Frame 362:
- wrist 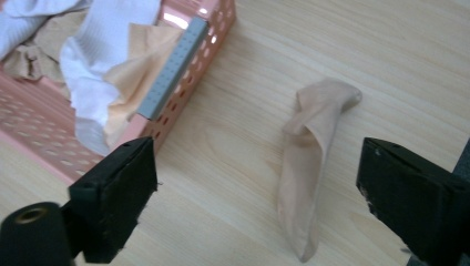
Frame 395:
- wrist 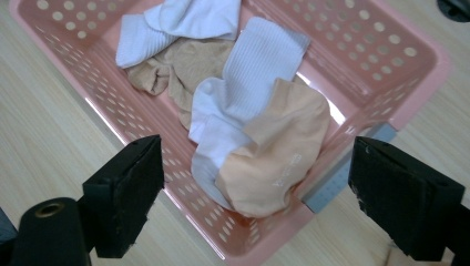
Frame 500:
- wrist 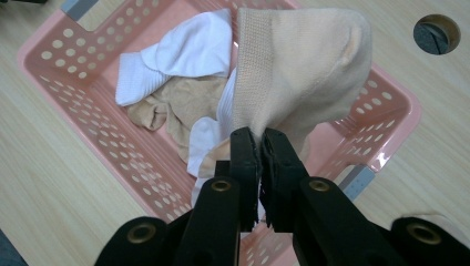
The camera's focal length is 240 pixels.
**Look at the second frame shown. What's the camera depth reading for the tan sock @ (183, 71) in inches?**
Looks like 9.7 in.

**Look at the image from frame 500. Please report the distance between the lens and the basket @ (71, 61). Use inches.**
Somewhere near 10.1 in.

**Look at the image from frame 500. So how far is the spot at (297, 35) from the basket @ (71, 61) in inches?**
Around 10.0 in, point to point.

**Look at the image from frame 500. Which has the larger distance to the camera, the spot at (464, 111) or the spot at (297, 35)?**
The spot at (464, 111) is farther.

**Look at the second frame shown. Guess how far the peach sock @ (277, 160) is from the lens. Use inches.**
It's about 8.8 in away.

